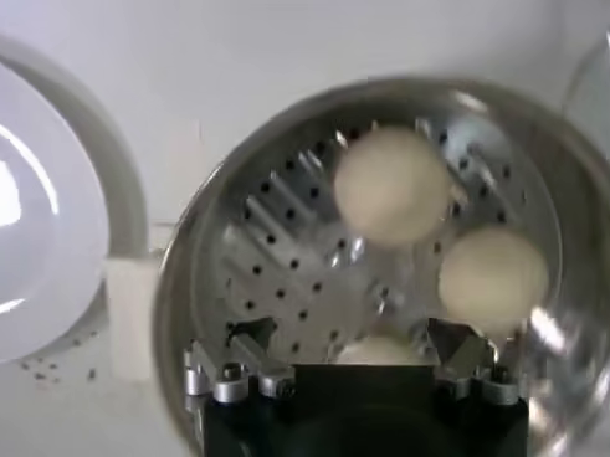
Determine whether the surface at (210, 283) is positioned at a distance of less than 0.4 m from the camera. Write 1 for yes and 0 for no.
1
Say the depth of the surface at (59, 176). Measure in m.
0.407 m
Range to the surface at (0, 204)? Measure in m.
0.417 m
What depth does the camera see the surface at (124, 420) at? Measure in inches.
19.2 in
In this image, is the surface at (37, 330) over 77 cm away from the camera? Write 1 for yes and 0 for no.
0
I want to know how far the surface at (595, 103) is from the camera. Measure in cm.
41.6 cm
